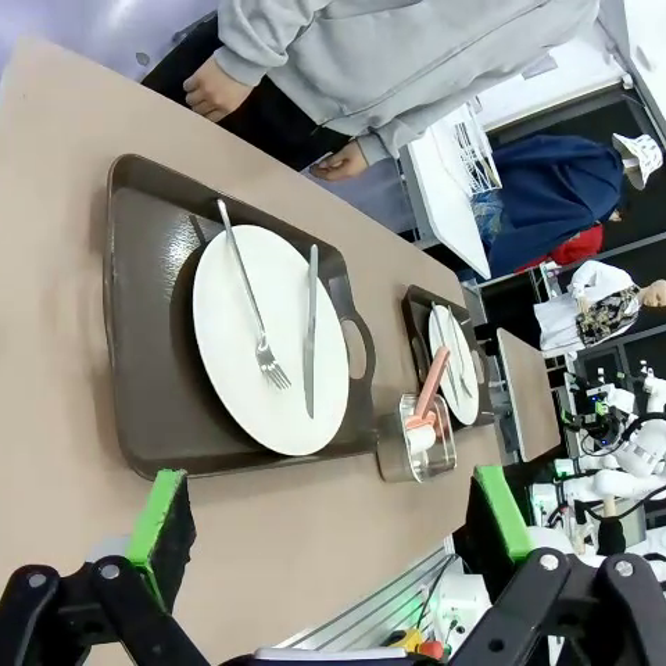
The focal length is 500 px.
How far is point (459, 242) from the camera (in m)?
1.50
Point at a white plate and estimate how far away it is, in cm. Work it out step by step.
Position in the image: (465, 408)
Edges: (439, 306), (469, 423)
Span in the image = sqrt((469 - 439)**2 + (423 - 306)**2) = 121 px
Actual span ~ 25.2 cm
Distance = focal length * actual span / span in the image = 500 * 25.2 / 121 = 104.1 cm
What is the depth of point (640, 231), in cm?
427.7
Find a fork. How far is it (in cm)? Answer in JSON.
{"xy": [271, 368], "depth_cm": 52.0}
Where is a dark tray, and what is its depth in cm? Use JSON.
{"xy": [175, 423], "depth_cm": 41.3}
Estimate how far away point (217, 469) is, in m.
0.42
